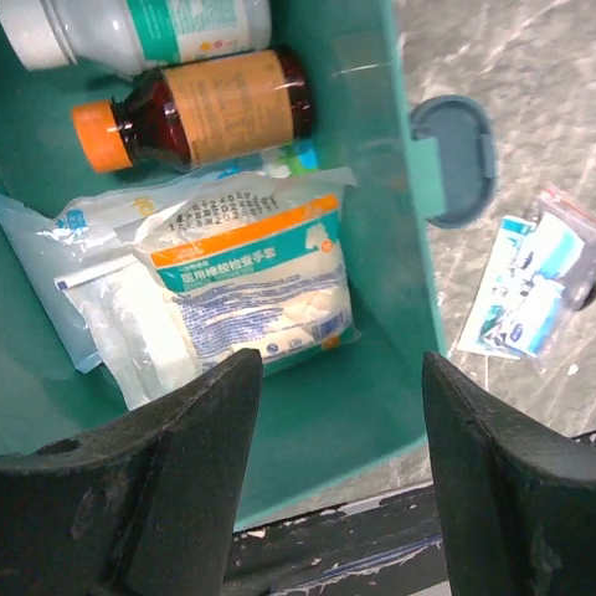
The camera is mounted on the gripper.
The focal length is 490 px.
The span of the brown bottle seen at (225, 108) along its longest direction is 10 cm.
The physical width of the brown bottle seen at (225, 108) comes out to 4 cm.
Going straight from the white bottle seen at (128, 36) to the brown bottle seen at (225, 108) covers 4 cm.
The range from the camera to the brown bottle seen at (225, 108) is 21 cm.
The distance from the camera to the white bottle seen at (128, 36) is 19 cm.
